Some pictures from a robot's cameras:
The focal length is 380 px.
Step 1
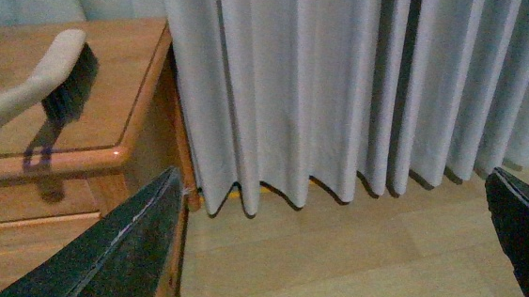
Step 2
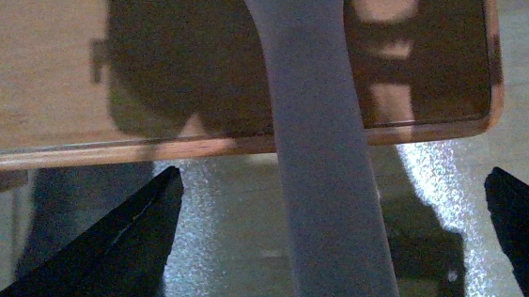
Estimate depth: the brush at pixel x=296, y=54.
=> ~0.113 meters
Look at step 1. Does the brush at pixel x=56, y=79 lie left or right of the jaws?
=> Left
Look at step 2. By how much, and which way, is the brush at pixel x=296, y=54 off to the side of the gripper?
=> Left 0.009 meters
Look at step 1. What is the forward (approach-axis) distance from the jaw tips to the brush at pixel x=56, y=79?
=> ~0.282 meters
